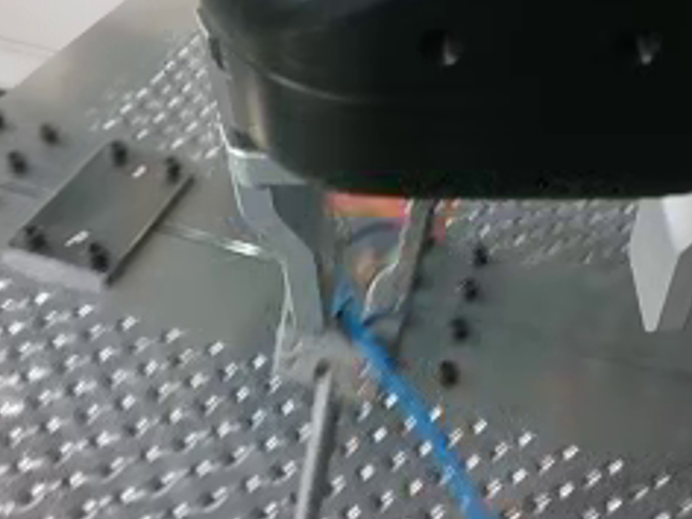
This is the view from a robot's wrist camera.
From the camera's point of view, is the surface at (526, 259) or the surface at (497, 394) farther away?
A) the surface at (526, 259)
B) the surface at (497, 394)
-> A
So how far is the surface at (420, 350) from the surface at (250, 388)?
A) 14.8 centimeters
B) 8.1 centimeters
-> B
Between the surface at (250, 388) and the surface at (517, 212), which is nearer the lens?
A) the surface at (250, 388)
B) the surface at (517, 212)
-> A
